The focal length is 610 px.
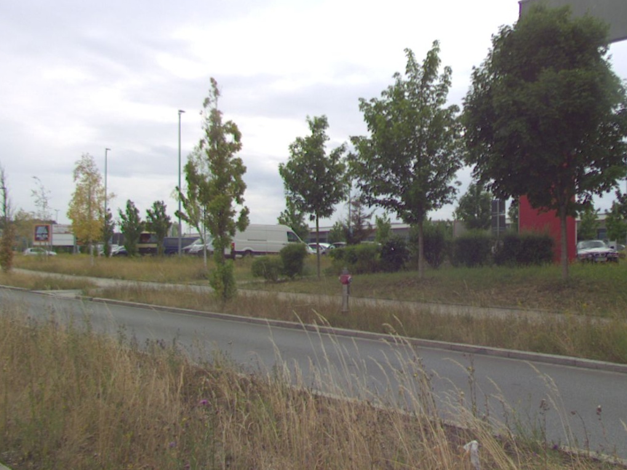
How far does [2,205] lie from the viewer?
30.5 meters

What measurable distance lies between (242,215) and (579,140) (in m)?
9.28

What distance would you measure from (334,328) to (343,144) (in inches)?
542

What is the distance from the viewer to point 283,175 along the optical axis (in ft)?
79.0

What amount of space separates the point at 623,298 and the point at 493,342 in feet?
23.7

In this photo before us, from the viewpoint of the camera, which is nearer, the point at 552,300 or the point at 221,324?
the point at 221,324

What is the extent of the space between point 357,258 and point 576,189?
42.2 feet

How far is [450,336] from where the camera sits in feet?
35.1

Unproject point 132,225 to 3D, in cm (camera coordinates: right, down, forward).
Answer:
(-1508, -78, 5374)

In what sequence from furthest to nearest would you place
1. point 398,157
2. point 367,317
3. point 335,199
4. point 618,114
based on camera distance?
point 335,199 > point 398,157 > point 618,114 > point 367,317

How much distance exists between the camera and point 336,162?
2471 centimetres

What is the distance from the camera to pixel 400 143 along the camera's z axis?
22188 millimetres

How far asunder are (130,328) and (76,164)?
31202 mm

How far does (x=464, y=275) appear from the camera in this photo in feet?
68.4

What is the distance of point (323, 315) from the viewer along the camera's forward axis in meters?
12.8

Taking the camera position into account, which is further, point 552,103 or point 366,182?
point 366,182

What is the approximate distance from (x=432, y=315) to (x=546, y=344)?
12.9ft

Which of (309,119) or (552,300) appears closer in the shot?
(552,300)

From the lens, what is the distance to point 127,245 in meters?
53.4

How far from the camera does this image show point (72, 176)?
40608 mm

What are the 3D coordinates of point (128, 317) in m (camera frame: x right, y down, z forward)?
(-4.47, 1.94, 15.55)

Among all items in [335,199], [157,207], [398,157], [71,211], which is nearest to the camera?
[398,157]

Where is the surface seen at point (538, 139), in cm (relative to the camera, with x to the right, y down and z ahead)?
(584, -240, 1543)
